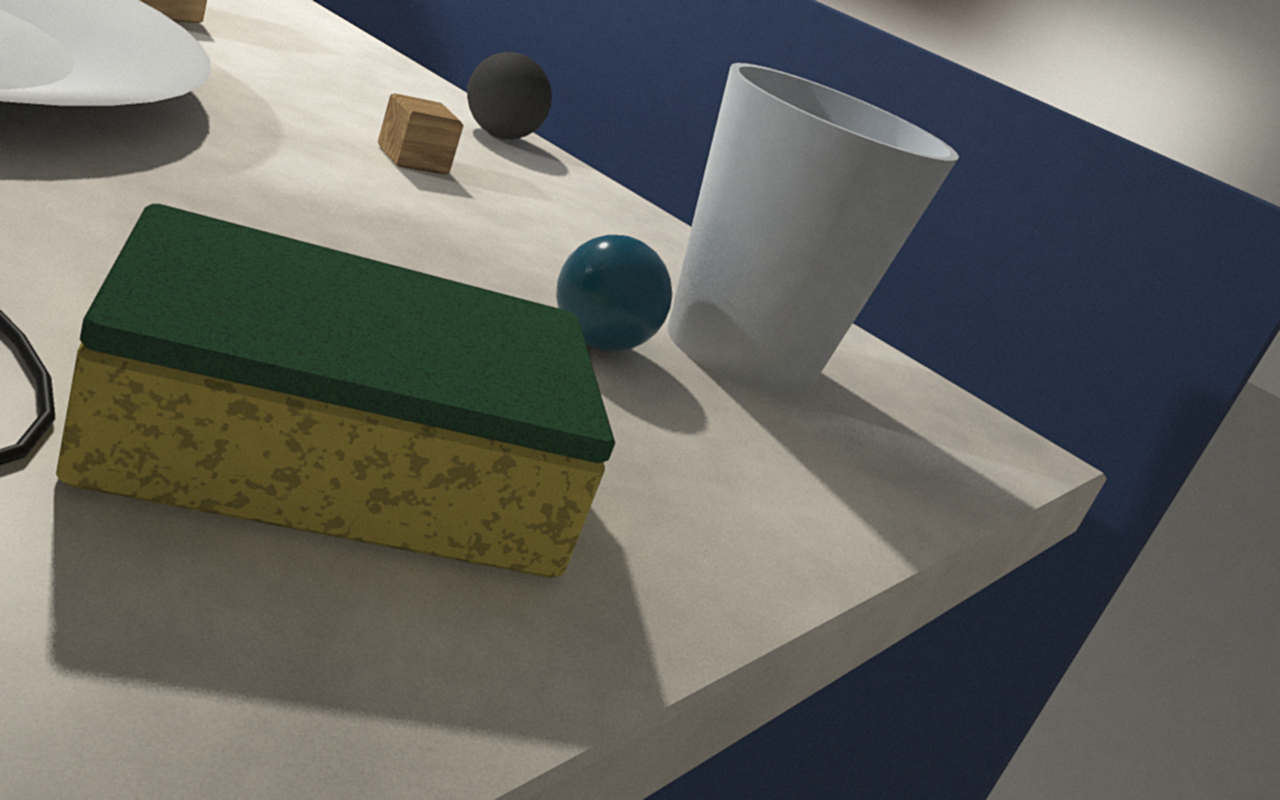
Relative to the camera, point (945,205) sits at a depth of 634 mm.
The scene depth at the cup at pixel (795,225) is 405 mm.
The sponge at pixel (334,397) has a depth from the camera of 253 mm.
Seen from the camera, point (515,487) lies at a depth of 271 mm.
